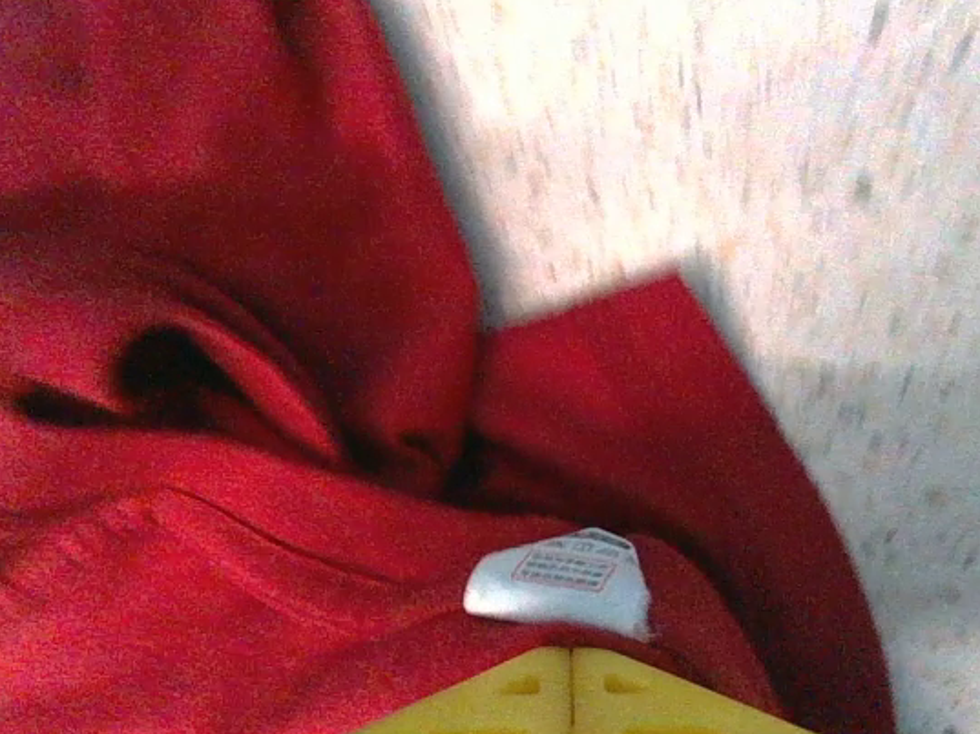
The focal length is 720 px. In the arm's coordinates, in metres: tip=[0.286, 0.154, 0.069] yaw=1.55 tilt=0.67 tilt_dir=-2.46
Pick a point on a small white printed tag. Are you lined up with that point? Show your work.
Small white printed tag: at (561, 581)
Where the gripper would land if it went straight down: (705, 598)
Gap right in the image: about -0.008 m
Gap up in the image: about 0.012 m
Image right, in the arm's axes = (cos(yaw), sin(yaw)) = (cos(1.55), sin(1.55)) = (0.021, 1.000)
Image up, in the arm's axes = (-sin(yaw), cos(yaw)) = (-1.000, 0.021)
Move = gap right * image right + gap up * image up = -0.008 * (0.021, 1.000) + 0.012 * (-1.000, 0.021) = (-0.012, -0.008) m
Goal = tip + move = (0.286, 0.154) + (-0.012, -0.008) = (0.274, 0.146) m
Distance to move = sqrt((-0.012)^2 + (-0.008)^2) = 0.014 m
Lined up (within 0.02 m)? 0.014 < 0.02, so yes
